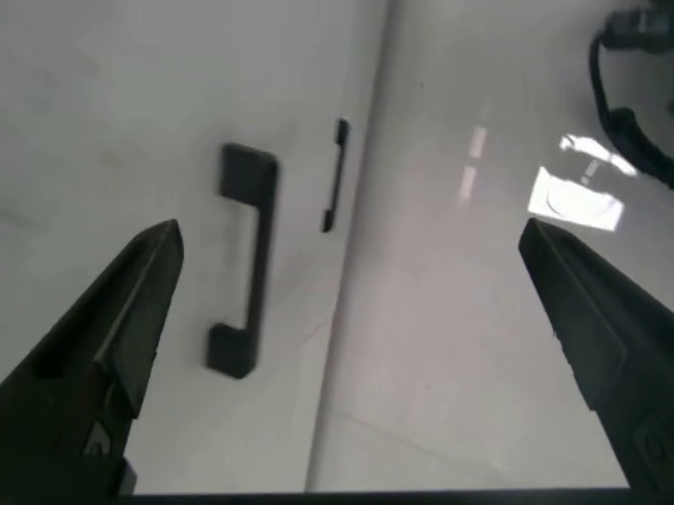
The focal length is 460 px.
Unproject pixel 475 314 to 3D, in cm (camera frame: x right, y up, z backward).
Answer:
(17.2, -7.8, -59.5)

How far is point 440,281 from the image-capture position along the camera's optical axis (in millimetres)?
589

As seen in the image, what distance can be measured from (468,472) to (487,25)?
0.57 meters

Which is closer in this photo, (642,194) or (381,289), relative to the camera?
(642,194)

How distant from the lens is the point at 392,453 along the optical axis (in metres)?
0.66

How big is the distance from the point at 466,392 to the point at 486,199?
255mm

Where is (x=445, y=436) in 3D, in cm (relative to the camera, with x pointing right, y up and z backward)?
(14.6, -25.0, -63.9)

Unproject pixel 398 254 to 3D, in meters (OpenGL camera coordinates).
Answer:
(0.073, -0.002, -0.574)

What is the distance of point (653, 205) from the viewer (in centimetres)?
48.8

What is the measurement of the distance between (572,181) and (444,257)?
0.16 metres

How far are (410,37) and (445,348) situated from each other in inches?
14.87

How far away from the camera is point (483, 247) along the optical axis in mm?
570

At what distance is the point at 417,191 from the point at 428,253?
0.08 m

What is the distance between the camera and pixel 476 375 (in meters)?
0.61

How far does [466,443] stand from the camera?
0.65 metres

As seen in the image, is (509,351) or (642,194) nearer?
(642,194)

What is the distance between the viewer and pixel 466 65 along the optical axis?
495 mm

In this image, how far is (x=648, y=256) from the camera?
0.50m

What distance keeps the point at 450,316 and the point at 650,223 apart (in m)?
0.24

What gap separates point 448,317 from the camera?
1.969 feet
